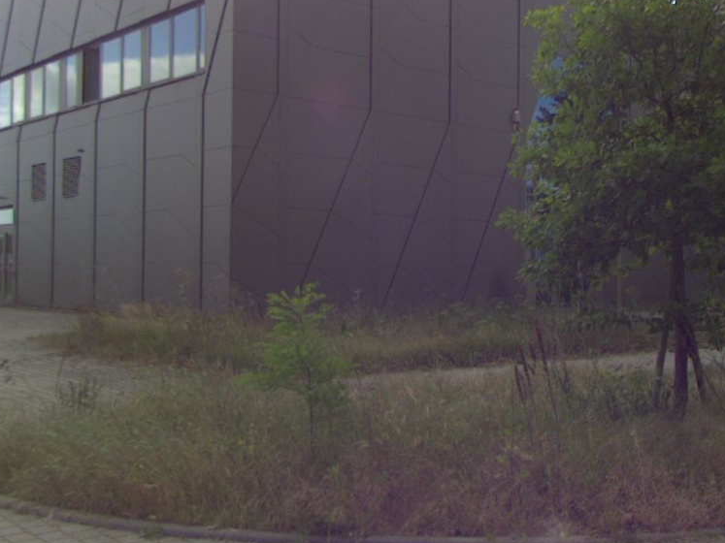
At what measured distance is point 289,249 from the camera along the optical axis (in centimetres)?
2163

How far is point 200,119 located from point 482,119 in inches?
318

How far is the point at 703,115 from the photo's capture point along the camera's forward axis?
885cm

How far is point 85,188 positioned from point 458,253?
10.1 metres

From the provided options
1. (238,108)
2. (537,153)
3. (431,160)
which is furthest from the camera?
(431,160)

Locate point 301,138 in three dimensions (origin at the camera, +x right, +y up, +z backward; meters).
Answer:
(-1.38, 2.91, -21.87)

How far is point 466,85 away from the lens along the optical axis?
2526 cm

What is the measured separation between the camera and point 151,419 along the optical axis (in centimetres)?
698

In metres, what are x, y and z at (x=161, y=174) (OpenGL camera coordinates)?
(-4.74, 2.21, -22.85)

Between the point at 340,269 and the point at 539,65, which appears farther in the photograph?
the point at 340,269

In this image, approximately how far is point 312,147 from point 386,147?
2.27m

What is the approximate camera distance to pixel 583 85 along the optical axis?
9.36 m

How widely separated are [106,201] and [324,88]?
22.4 ft

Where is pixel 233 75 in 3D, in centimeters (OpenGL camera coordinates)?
(-277, 406, -2074)

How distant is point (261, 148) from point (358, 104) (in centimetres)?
313

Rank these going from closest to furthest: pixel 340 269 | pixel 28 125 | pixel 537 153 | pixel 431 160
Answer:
pixel 537 153 < pixel 340 269 < pixel 431 160 < pixel 28 125

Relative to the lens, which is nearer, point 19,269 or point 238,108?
point 238,108

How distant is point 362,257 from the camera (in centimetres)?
2297

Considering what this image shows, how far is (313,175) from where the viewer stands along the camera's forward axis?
22086 millimetres

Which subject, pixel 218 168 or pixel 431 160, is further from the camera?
pixel 431 160

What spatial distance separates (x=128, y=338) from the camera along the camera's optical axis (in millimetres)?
15323

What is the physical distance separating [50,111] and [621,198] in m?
22.9

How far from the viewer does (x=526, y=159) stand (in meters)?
8.72
